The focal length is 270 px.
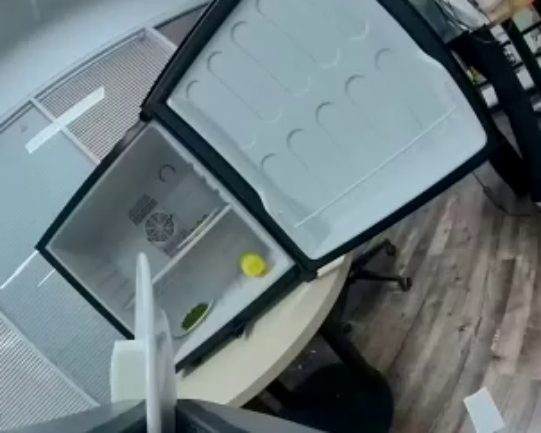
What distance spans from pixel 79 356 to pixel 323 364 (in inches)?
54.23

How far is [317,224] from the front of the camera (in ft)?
1.580

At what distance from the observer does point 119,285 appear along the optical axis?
605 mm

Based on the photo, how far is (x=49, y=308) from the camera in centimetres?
114.3

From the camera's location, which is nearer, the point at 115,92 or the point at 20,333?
the point at 20,333

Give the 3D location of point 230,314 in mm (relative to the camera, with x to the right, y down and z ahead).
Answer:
(-80, 213, 570)

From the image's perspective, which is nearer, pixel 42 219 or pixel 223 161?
pixel 223 161

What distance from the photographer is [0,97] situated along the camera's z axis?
4.193ft

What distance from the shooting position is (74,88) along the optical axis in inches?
61.54

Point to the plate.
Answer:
[149,330]

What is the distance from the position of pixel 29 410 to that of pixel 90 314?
0.781 metres

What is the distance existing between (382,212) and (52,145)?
74.19 inches

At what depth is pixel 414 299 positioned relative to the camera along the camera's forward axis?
4.286 feet

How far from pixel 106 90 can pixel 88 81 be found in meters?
0.161

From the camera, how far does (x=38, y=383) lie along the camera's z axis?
98.6 centimetres

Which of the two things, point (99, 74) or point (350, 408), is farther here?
point (99, 74)

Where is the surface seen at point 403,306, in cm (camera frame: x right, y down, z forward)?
(66.2, 40.1, 130.2)

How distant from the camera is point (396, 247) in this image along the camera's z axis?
5.609 feet
